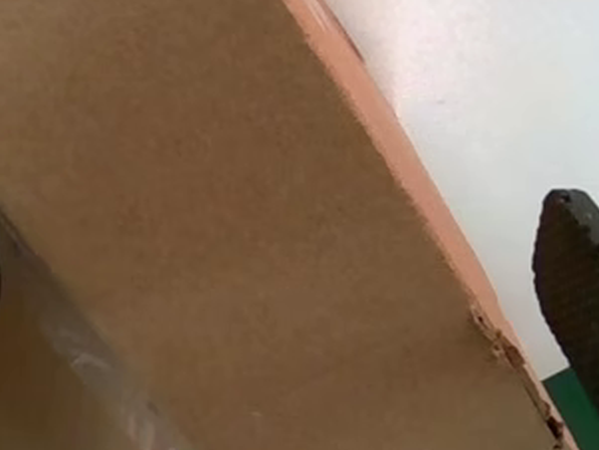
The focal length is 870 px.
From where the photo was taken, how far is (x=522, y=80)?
0.39 metres

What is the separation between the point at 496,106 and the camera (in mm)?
397

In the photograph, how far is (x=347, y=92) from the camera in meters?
0.14

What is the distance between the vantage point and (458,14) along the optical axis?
0.38m

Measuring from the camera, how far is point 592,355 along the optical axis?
146 mm

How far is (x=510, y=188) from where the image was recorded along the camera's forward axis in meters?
0.42

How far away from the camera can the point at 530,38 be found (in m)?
0.38

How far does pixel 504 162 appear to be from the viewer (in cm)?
41.0

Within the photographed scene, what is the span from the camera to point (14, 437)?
22.7 cm
